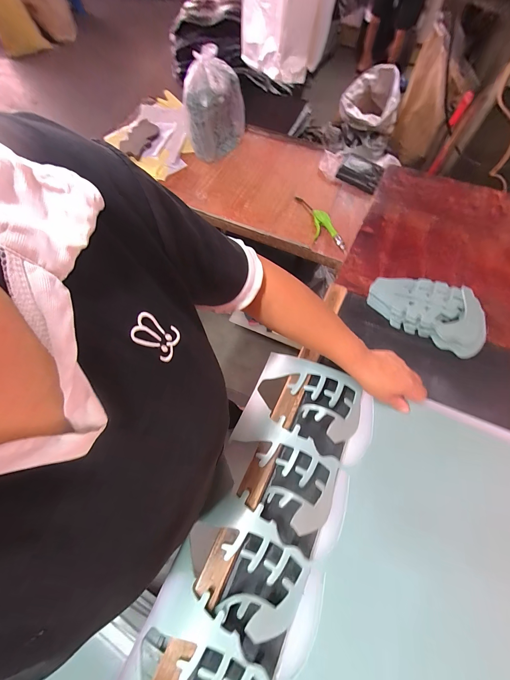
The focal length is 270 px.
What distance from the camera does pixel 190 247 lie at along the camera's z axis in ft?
0.81

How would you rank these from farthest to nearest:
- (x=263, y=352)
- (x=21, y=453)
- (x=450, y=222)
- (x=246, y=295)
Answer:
(x=263, y=352)
(x=450, y=222)
(x=246, y=295)
(x=21, y=453)

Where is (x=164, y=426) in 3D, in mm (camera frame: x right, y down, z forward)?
(-71, 68, 214)

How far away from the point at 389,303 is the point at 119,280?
0.47 metres

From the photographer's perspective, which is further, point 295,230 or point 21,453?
point 295,230

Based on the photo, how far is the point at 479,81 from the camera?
1.72 meters

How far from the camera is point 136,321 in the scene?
0.654 feet

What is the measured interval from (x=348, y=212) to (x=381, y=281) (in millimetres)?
514

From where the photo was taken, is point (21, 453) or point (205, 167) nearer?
point (21, 453)

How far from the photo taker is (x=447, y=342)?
19.06 inches

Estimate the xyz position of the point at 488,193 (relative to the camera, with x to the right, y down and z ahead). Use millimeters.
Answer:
(558, -349, 653)

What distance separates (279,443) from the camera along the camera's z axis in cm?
42.0

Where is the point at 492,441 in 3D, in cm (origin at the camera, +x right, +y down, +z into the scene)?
(34.4, 14.7, 39.6)

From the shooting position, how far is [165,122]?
1086mm

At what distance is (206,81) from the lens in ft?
2.82

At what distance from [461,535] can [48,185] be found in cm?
60.9

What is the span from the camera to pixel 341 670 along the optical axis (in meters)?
0.38

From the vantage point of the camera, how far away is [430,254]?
575mm

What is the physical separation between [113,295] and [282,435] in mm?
330

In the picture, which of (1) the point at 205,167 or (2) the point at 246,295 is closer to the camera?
(2) the point at 246,295

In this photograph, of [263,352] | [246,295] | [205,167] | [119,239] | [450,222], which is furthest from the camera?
[263,352]

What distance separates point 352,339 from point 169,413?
27.2cm

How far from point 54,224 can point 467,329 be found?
59.4 centimetres
